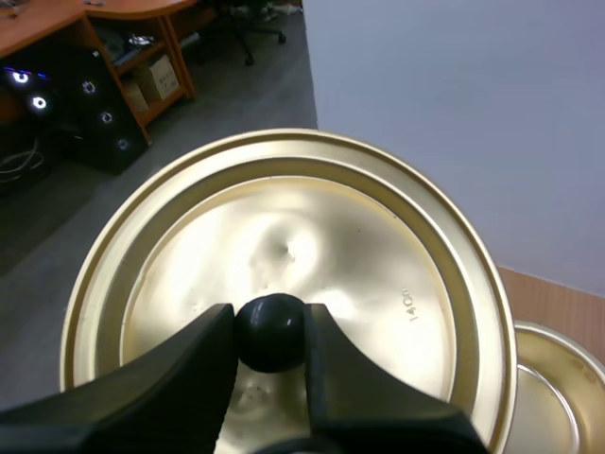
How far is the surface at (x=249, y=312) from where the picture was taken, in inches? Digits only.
4.9

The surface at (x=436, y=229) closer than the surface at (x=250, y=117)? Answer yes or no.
yes

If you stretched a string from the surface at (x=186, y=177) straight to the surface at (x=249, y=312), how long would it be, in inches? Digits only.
2.5

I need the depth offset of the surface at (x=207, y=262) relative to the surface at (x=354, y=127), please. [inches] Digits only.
-12.4

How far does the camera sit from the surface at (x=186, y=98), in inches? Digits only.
97.4

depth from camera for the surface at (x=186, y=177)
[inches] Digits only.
5.9

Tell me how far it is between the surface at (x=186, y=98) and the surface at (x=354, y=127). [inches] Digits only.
91.2

